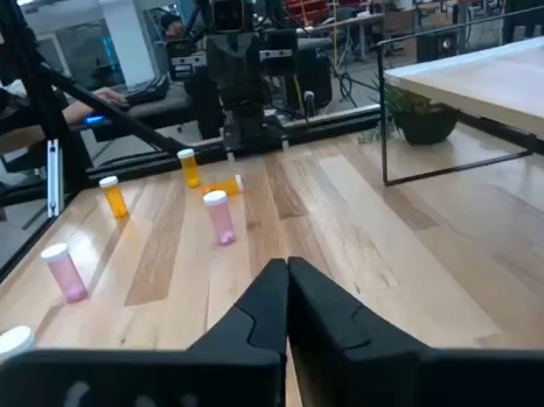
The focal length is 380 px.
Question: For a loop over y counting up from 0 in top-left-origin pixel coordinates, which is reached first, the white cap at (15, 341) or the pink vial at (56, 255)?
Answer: the pink vial

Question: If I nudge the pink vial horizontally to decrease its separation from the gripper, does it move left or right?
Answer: right

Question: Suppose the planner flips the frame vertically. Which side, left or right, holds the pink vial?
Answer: left

